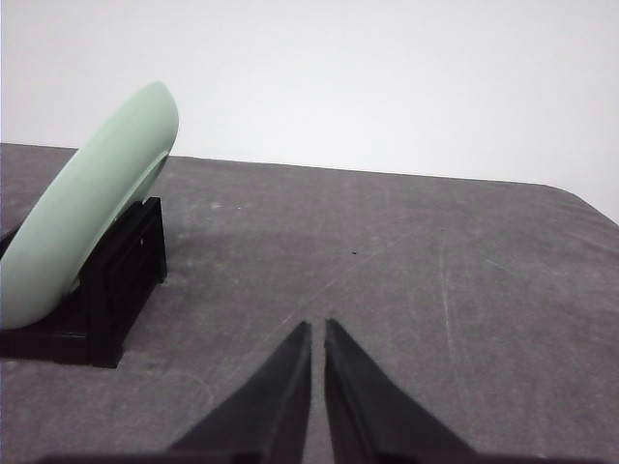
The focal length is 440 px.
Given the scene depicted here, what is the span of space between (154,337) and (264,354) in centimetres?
8.5

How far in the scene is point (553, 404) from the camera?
0.302m

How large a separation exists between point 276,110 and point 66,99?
0.328 meters

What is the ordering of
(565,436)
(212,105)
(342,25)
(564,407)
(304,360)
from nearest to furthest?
(304,360) → (565,436) → (564,407) → (342,25) → (212,105)

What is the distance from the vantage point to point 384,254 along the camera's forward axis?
0.476 meters

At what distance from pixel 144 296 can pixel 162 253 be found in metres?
0.045

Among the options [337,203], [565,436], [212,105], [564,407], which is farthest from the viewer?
[212,105]

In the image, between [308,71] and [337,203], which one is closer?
[337,203]

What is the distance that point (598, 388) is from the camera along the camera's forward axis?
31.9 centimetres

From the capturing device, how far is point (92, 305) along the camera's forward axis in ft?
0.920

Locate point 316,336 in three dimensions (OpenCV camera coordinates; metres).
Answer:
(-0.001, 0.084, 0.345)

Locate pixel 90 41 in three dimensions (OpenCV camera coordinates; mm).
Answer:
(-337, -282, 651)

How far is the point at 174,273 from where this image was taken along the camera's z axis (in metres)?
0.412

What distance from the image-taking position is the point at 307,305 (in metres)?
0.382

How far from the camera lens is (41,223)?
0.723ft

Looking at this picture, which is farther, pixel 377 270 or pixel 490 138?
pixel 490 138

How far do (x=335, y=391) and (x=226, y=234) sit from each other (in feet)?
1.337

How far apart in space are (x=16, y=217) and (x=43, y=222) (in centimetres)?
33.1

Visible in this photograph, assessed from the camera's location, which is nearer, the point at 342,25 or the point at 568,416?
the point at 568,416

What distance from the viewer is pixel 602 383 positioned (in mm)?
325

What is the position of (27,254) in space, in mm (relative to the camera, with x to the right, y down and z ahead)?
(-147, 12, 223)

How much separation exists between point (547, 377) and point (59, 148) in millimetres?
739

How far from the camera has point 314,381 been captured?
0.992 ft
